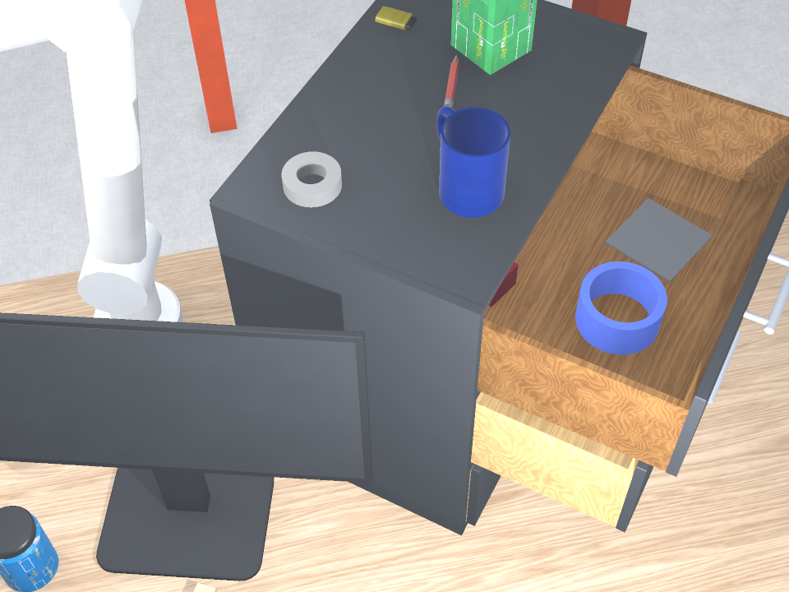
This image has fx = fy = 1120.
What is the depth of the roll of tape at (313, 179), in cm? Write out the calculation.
Actual size ≈ 6.3 cm
Endpoints: (282, 179), (341, 179)
Size in pixels = 341 - 282 = 59 px
Distance from the camera = focal length * actual size / size in pixels = 1120 * 6.3 / 59 = 119.6 cm
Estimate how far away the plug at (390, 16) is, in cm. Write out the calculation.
Actual size ≈ 4.4 cm
Endpoints: (378, 13), (413, 23)
Size in pixels = sqrt((413 - 378)^2 + (23 - 13)^2) = 36 px
Distance from the camera = focal length * actual size / size in pixels = 1120 * 4.4 / 36 = 136.9 cm
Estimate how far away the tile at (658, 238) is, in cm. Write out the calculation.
Actual size ≈ 9.1 cm
Endpoints: (627, 219), (690, 258)
Size in pixels = sqrt((690 - 627)^2 + (258 - 219)^2) = 74 px
Distance from the camera = focal length * actual size / size in pixels = 1120 * 9.1 / 74 = 137.7 cm
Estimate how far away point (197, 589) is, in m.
1.44
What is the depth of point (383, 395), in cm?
131.9
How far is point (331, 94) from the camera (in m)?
1.29
